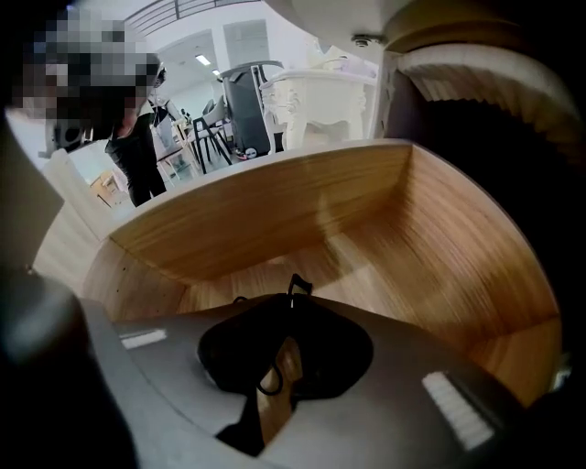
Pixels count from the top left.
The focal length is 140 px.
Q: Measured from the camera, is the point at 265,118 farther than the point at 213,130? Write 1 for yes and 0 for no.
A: 0
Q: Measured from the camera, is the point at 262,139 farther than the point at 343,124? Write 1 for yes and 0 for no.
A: 1
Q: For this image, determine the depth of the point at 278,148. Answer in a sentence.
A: The depth of the point at 278,148 is 4.9 ft.
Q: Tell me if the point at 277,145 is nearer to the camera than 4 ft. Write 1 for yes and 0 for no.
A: 0
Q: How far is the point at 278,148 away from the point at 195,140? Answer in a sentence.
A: The distance separating the point at 278,148 and the point at 195,140 is roughly 3.2 ft.
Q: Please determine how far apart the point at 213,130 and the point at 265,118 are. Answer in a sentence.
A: Measured in 3D, the distance from the point at 213,130 to the point at 265,118 is 2.3 ft.
